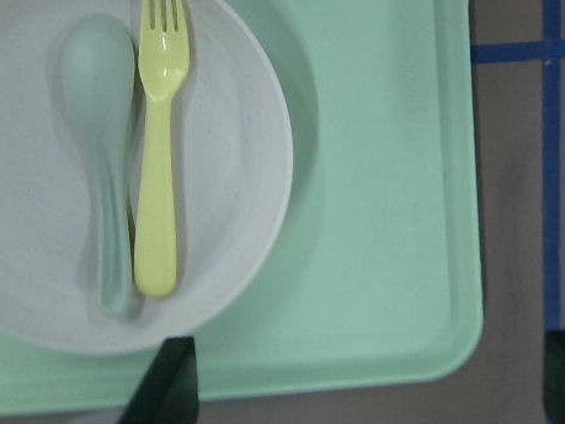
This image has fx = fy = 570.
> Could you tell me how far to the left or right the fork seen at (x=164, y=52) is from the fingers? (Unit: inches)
Estimate: 3.7 inches to the left.
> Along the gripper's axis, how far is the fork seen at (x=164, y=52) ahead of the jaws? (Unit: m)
About 0.134 metres along the axis.
